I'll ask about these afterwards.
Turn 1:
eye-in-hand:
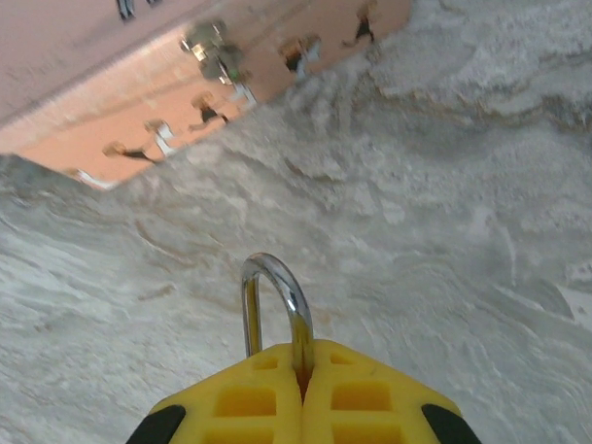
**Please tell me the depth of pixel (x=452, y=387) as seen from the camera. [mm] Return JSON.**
{"result_mm": 189}

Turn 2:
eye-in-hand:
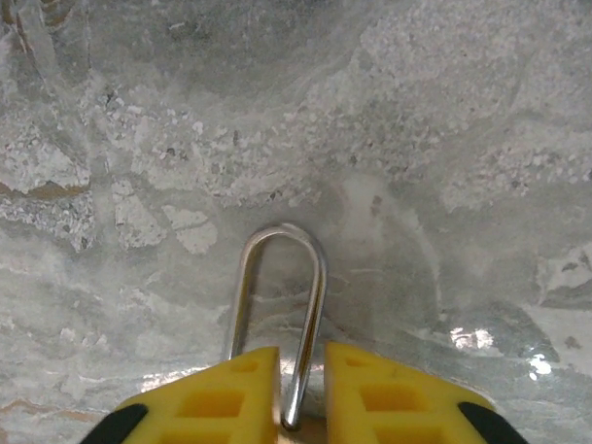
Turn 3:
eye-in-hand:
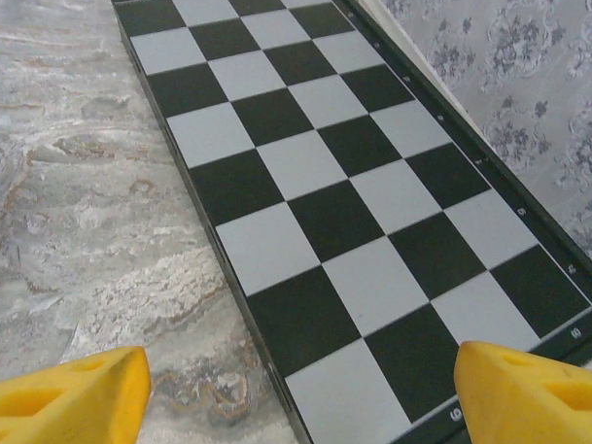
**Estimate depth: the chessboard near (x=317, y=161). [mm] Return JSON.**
{"result_mm": 219}

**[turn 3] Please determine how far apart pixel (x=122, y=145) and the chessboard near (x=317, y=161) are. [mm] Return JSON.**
{"result_mm": 138}

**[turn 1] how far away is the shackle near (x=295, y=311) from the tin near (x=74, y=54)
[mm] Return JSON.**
{"result_mm": 169}

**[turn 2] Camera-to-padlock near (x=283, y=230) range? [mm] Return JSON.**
{"result_mm": 101}

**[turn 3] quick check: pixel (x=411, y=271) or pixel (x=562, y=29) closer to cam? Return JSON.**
{"result": "pixel (x=411, y=271)"}

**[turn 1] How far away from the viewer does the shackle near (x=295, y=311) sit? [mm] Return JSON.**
{"result_mm": 80}

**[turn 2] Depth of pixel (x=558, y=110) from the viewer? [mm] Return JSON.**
{"result_mm": 87}

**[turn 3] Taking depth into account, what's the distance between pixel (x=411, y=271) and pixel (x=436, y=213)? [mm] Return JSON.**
{"result_mm": 41}

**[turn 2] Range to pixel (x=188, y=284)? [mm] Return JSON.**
{"result_mm": 109}

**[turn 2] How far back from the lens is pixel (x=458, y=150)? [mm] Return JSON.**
{"result_mm": 92}

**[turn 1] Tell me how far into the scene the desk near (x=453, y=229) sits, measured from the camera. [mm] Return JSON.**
{"result_mm": 205}

